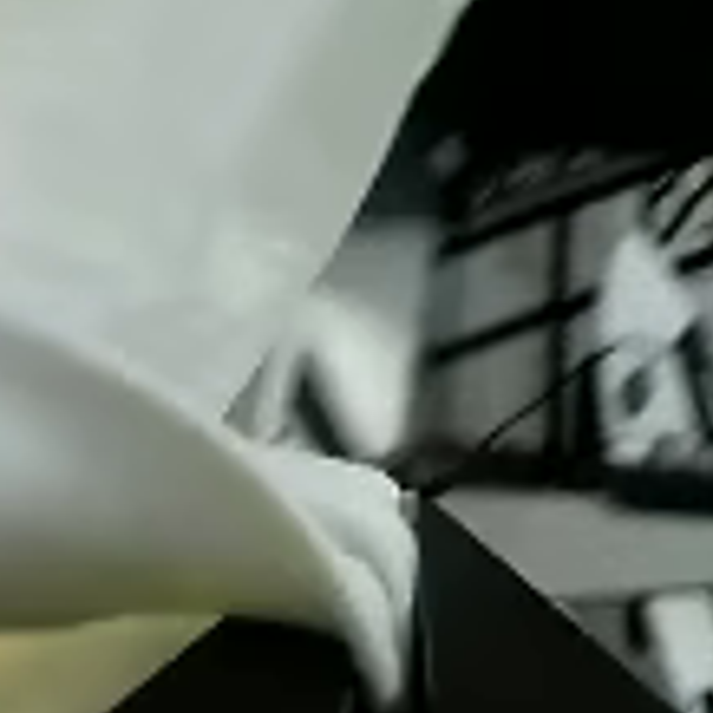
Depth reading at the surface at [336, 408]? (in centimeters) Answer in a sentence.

The surface at [336, 408] sits 94.2 cm from the camera.

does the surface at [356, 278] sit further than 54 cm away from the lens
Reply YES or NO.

YES

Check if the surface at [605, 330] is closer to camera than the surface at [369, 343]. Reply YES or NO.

NO

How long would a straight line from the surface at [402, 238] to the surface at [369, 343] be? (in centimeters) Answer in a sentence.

The distance from the surface at [402, 238] to the surface at [369, 343] is 13.3 cm.

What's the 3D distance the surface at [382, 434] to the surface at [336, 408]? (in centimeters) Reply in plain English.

Straight-line distance, the surface at [382, 434] to the surface at [336, 408]: 6.8 cm.

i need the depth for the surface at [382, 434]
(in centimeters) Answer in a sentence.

The distance between the lens and the surface at [382, 434] is 100.1 cm.

